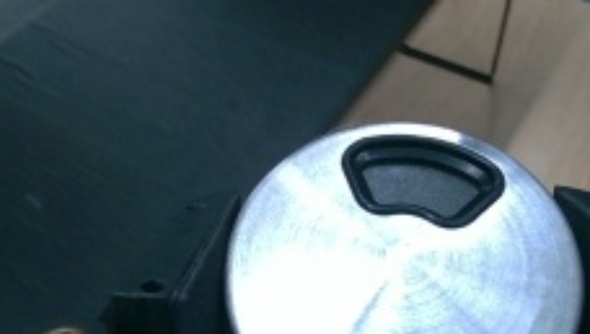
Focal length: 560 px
Input: Checking: how far is the surface at <397, 195> from my camera right now, in m?
Output: 0.097
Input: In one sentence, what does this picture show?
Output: It shows a close view of a shiny round metal top with a black-edged recess, set against a dark surface and a pale wood-toned area.
Input: The surface at <474, 327> is it farther from camera than the surface at <278, 66>? (yes/no)
Output: no
Input: I need to know which is nearer the camera, the point at <399, 299> or the surface at <94, 19>.
Output: point at <399, 299>
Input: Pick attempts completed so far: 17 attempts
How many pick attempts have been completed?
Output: 17 attempts
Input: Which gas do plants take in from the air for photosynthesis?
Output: Plants take in carbon dioxide for photosynthesis.
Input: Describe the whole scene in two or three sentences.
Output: A round, brushed-metal disc with a black-rimmed recess near its top edge fills the lower right of the view, with black parts on either side of it. Behind it is a dark, flat surface on the left, and pale wood-toned panels with dark lines show at the upper right.
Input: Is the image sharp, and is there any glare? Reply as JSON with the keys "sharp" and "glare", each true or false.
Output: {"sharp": false, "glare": true}
